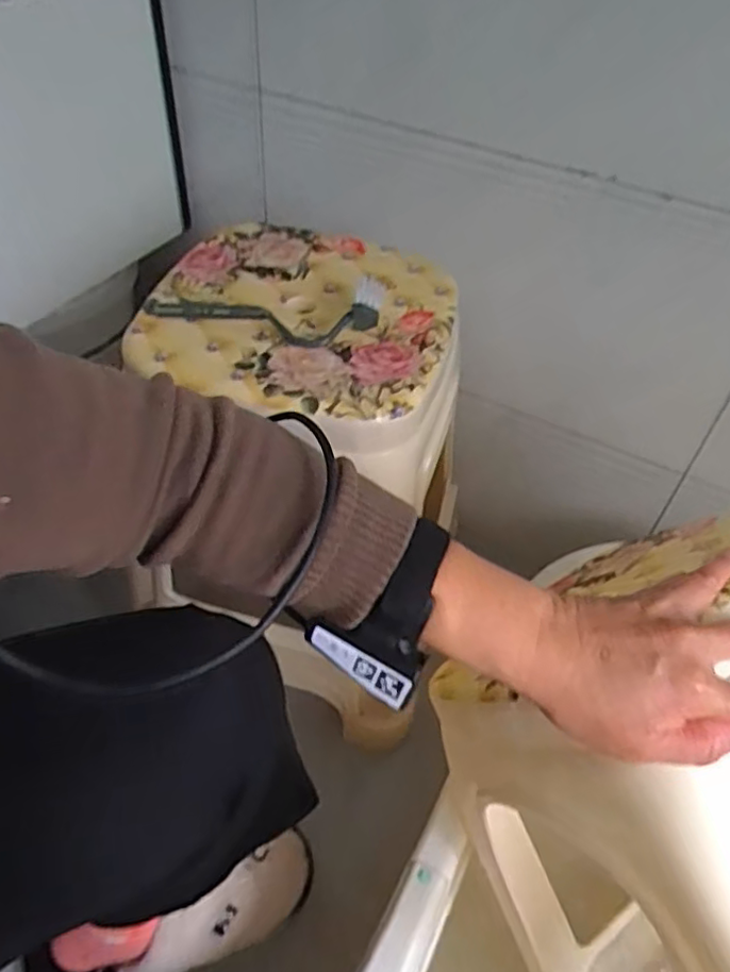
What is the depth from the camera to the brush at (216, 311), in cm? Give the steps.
Edge pixels: (147, 314), (382, 288)
Actual size across the line of sight ≈ 20.8 cm
Apparent size = √((382 − 147)² + (314 − 288)²) = 236 px
Focal length ≈ 670 px
Distance from the camera = focal length × actual size / apparent size = 670 × 20.8 / 236 = 59.1 cm
